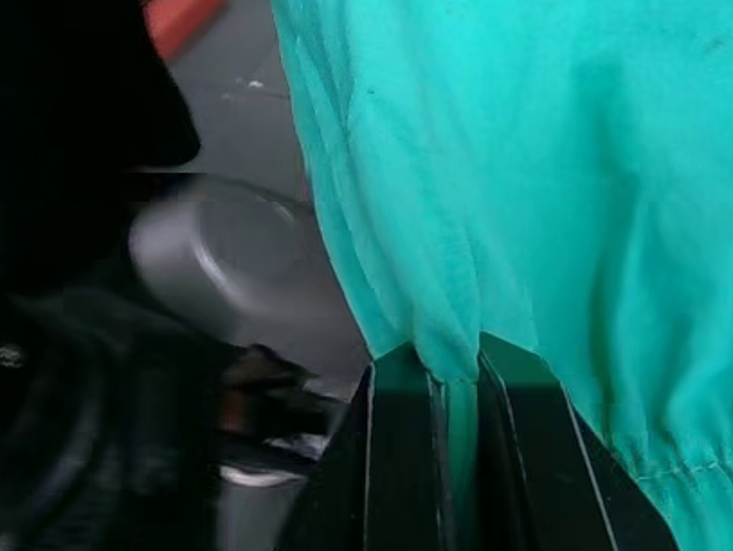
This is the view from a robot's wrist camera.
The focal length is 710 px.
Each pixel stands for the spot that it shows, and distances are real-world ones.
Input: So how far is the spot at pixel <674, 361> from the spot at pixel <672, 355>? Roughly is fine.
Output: 1 mm.
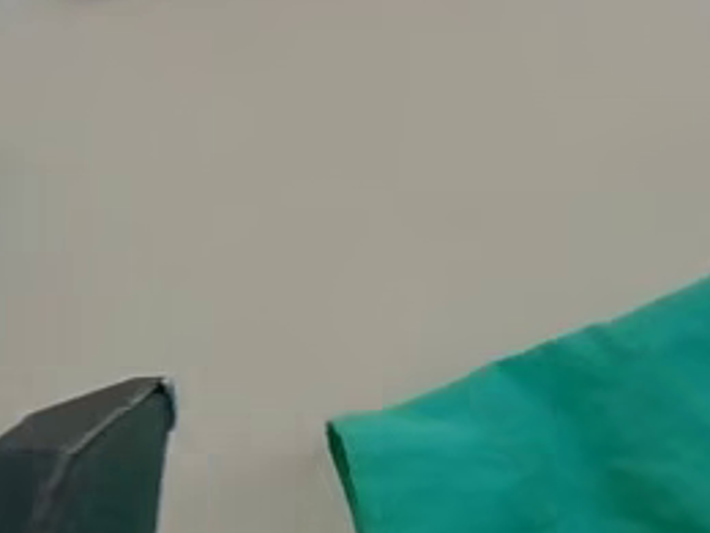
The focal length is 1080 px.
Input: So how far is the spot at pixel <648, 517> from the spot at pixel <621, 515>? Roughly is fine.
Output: 5 mm.
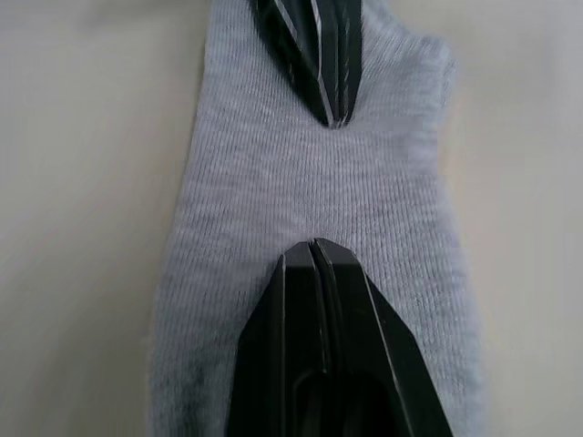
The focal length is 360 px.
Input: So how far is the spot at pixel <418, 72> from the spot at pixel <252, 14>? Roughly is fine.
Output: 64 mm.
